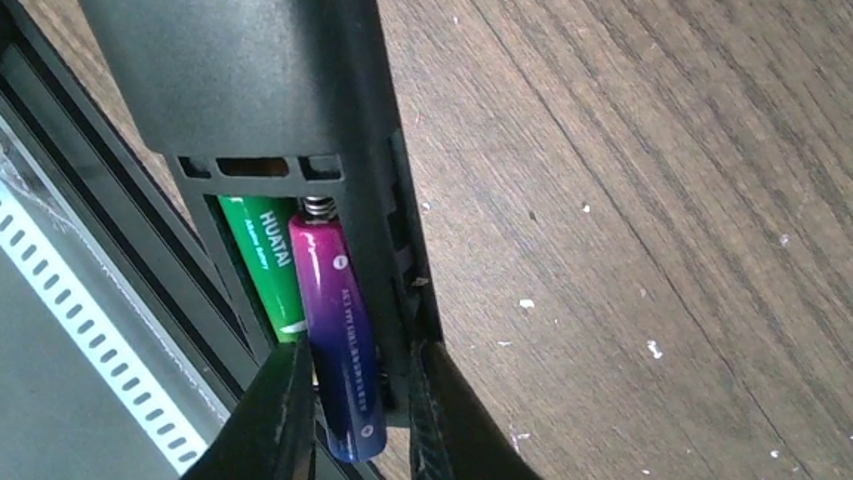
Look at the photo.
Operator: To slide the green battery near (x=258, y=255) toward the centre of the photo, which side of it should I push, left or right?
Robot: left
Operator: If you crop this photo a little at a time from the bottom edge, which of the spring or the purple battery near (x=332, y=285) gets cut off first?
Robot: the purple battery
